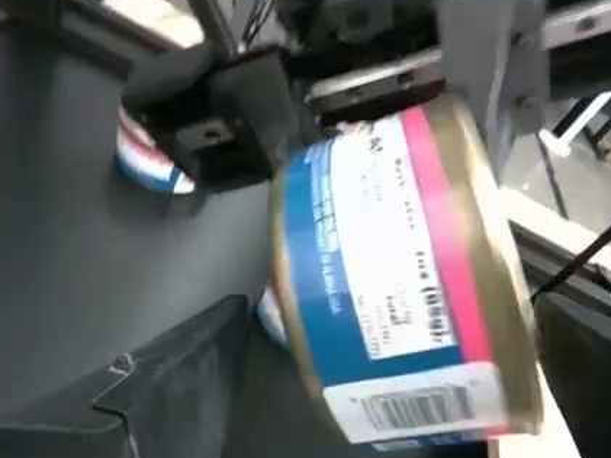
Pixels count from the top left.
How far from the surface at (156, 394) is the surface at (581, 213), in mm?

3323 millimeters.

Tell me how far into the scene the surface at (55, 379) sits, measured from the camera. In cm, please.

26.4 centimeters.

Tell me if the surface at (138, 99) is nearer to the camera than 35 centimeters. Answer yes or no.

Yes.

